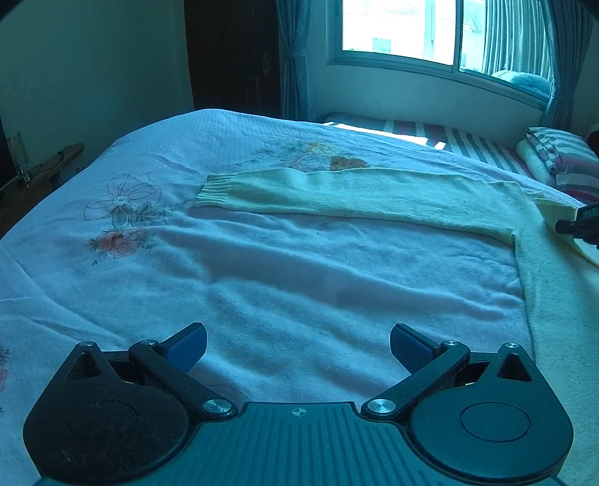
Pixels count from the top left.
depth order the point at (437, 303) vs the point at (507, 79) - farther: The point at (507, 79).
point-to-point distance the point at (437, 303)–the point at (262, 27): 2.162 m.
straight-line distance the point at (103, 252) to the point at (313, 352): 0.240 m.
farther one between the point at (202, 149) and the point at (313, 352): The point at (202, 149).
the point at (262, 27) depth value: 1.486 m.
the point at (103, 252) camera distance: 0.248 m.
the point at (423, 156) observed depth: 0.437 m.
